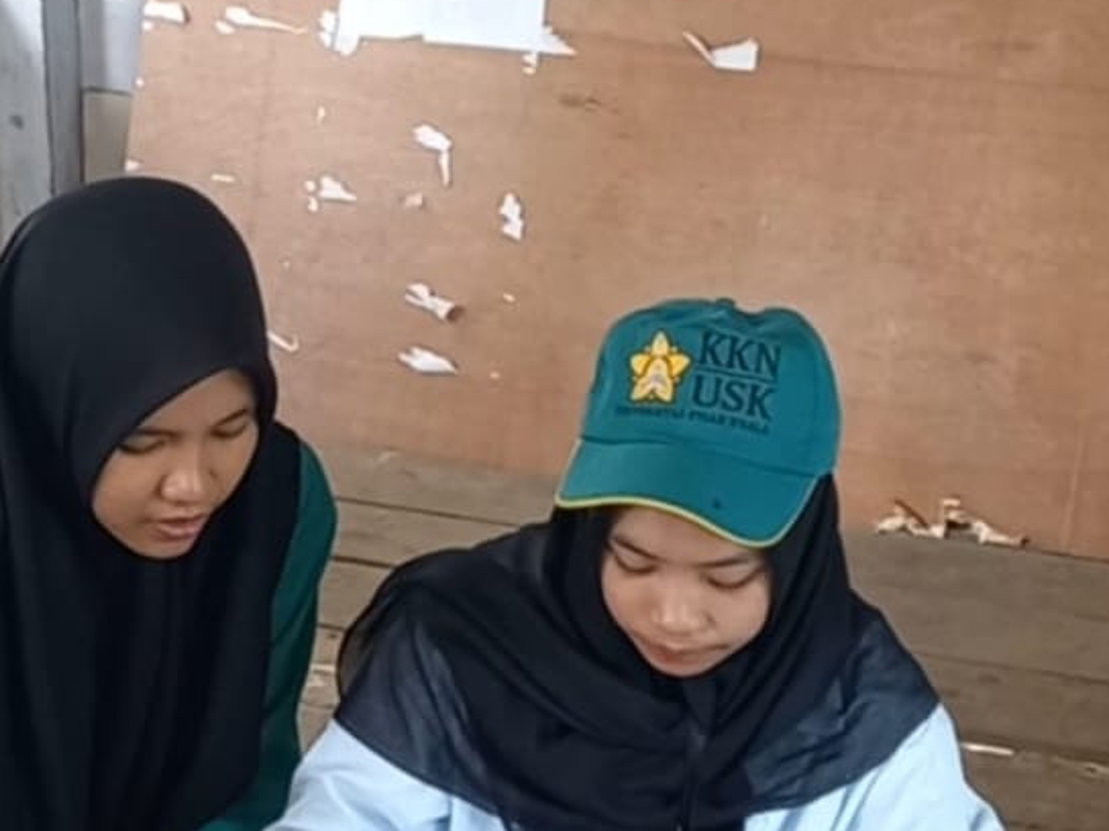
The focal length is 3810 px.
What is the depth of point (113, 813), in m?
2.694
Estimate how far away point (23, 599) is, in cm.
251.3
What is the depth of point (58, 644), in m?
2.546
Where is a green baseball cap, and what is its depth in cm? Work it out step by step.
Position in the image: (710, 420)
Endpoints: (579, 442), (836, 394)
Size in the image = sqrt((836 - 579)^2 + (442 - 394)^2) = 261 px
True size: about 15.9 cm
Depth = focal length * true size / size in the image = 3810 * 15.9 / 261 = 232.1 cm
